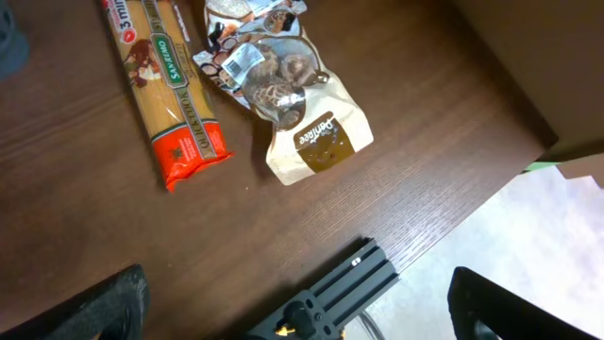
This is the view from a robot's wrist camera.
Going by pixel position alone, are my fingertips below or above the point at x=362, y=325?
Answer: Above.
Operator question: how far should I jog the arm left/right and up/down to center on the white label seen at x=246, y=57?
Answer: Left: 2.8 inches and up: 1.5 inches.
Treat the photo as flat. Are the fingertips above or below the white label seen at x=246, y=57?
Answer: Below.
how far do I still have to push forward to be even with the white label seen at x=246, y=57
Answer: 13.7 inches.
